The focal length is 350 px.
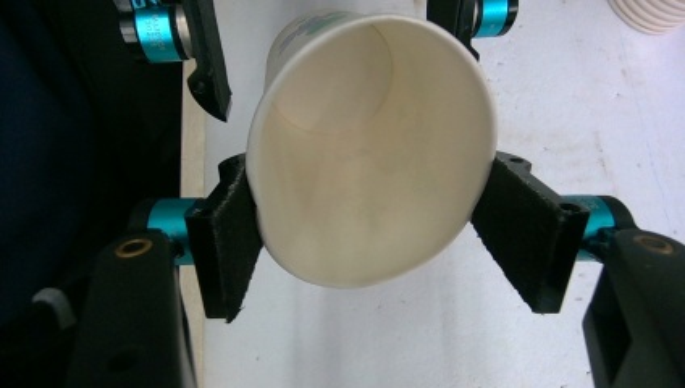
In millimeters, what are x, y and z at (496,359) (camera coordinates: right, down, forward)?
(90, 97, 203)

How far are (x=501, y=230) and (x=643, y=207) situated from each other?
0.217 metres

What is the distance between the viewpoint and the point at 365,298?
0.200 metres

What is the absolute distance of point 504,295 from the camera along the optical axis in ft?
0.691

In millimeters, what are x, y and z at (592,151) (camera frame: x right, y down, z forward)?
(170, -29, 238)

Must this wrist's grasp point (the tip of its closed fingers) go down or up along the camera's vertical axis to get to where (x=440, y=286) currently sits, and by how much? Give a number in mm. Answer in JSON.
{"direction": "down", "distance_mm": 48}

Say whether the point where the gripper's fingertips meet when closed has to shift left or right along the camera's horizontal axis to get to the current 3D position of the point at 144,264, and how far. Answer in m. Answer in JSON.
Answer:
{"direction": "left", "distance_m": 0.044}

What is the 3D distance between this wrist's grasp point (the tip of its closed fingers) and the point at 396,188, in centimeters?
1.3

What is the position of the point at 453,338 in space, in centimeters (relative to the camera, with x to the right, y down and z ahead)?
(6.4, 8.4, 20.2)

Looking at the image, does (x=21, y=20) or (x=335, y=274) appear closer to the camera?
(x=335, y=274)

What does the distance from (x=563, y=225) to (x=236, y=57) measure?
0.206m

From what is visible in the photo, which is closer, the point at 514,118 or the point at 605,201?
the point at 605,201

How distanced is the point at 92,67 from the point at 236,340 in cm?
27.3

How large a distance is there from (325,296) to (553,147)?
17.9 centimetres

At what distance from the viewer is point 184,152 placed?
203mm

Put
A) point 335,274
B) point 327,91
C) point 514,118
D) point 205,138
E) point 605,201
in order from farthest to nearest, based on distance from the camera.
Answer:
point 514,118 > point 205,138 > point 327,91 > point 335,274 > point 605,201

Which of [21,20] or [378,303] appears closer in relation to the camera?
[378,303]

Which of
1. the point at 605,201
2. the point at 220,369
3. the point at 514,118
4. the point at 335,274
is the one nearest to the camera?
the point at 605,201

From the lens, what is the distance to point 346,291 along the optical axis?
0.200 metres

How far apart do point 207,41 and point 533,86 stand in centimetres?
22.2

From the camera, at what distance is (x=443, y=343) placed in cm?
20.1

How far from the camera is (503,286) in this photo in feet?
0.694

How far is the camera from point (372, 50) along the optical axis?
12.1 centimetres

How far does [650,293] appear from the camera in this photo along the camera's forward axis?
0.173ft

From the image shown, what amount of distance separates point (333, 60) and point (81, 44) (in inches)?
11.66

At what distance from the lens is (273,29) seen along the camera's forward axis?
0.224 m

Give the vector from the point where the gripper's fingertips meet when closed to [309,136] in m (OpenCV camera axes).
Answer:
(-0.022, -0.030, 0.030)
